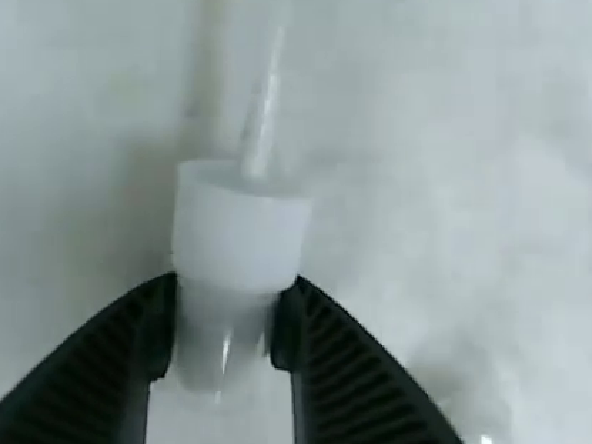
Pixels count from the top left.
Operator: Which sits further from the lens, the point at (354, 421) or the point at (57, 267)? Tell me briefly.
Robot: It would be the point at (57, 267).
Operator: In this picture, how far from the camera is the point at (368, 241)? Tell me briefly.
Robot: Around 13.9 cm.
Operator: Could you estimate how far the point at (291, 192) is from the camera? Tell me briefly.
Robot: About 12.7 cm from the camera.
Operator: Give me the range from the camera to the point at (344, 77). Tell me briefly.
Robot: About 13.3 cm.
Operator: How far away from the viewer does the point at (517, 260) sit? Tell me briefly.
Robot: The depth is 14.1 cm.
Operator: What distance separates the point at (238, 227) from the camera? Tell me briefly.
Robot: It's about 12.2 cm away.
